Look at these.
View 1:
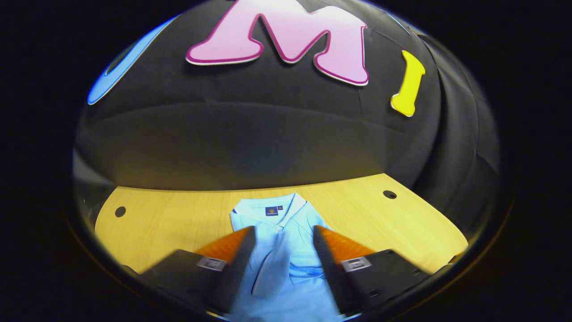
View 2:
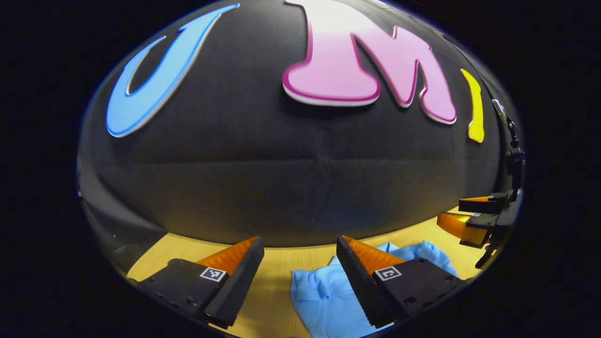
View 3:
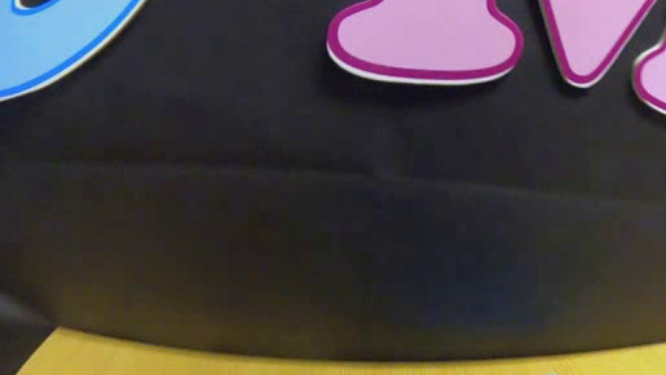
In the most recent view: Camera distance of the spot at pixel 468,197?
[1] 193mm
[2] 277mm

2

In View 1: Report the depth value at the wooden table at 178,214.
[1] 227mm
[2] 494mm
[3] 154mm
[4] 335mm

1

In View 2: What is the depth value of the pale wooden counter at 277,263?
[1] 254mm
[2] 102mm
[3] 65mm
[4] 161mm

1

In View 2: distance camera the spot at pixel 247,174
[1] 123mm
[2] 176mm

2

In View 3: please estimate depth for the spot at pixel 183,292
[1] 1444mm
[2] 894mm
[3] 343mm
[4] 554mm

3

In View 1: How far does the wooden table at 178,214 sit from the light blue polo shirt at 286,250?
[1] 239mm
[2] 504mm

1

